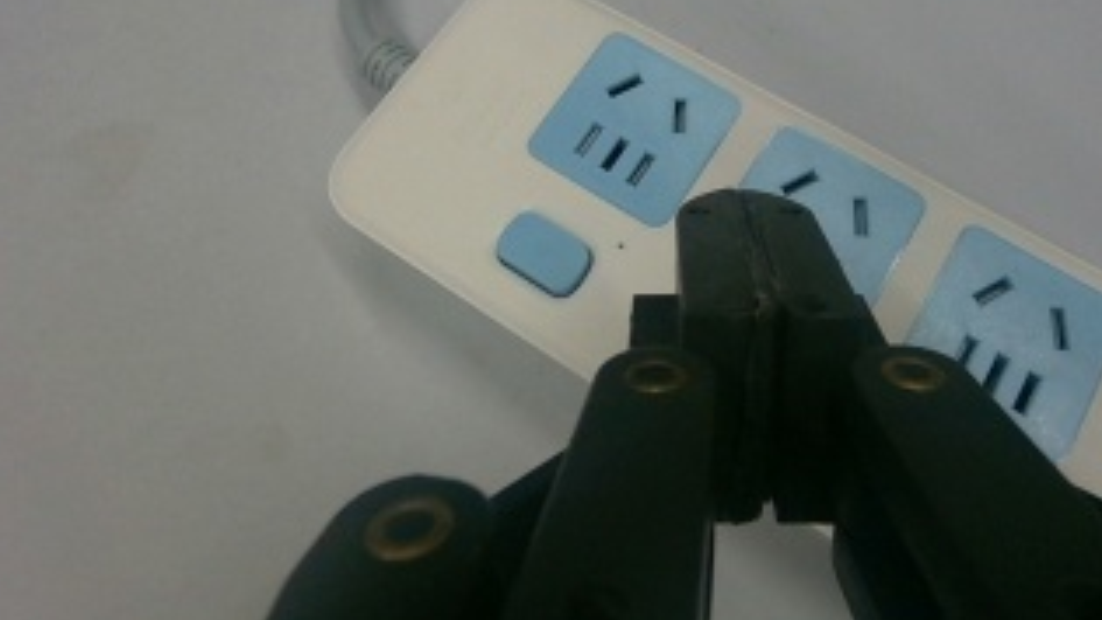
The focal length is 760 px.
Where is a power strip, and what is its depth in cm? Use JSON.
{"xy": [449, 124], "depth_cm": 16.0}
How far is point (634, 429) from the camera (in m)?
0.06
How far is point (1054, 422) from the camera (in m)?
0.14
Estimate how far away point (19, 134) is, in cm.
19.5
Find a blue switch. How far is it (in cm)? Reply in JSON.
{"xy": [544, 257], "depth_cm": 14.8}
